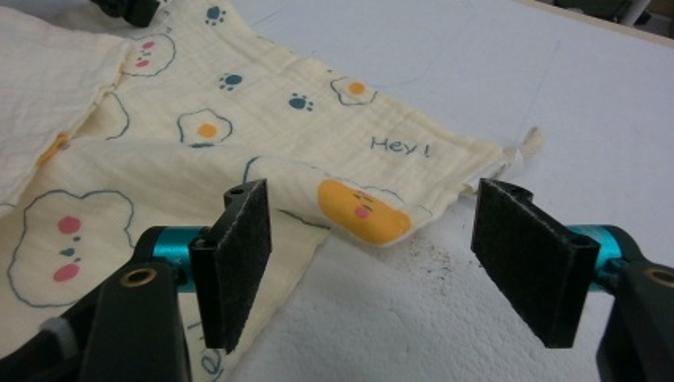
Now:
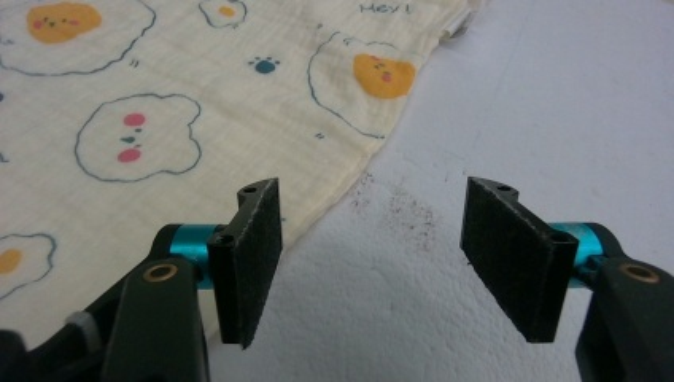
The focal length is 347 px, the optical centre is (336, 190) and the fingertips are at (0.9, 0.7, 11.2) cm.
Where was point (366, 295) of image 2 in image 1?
[383, 335]
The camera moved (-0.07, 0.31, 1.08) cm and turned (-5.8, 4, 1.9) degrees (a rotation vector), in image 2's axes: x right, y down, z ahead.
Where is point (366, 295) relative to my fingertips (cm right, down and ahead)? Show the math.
Same point in image 1: (383, 335)
Lens distortion: small
Without the rotation = (383, 335) rotated by (5.8, -4, -1.9) degrees = (361, 293)
Parallax in x = 361 - 366 = -5 px, too small to triangulate
Depth by eye ≈ 12.1 cm
Right of the camera = (x - centre x) · depth / focal length = (366 - 336) · 12.1 / 347 = 1.0 cm
Down from the camera = (y - centre y) · depth / focal length = (295 - 190) · 12.1 / 347 = 3.7 cm
From the fingertips = (right, down, depth) - fingertips = (1.0, 3.7, 12.1) - (0.9, 0.7, 11.2) = (0.1, 3.0, 0.9) cm
Would the fingertips close on that exact spot? no
